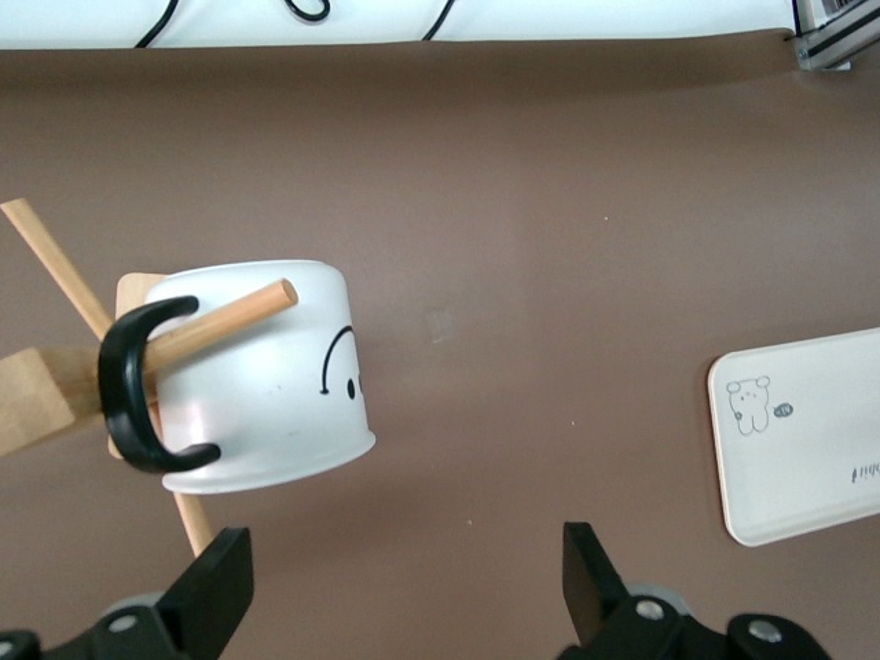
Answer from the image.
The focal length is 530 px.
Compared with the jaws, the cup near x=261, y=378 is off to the left.
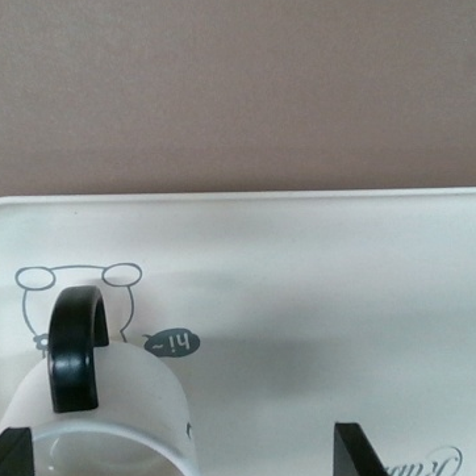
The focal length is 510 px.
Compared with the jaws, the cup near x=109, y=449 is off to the left.
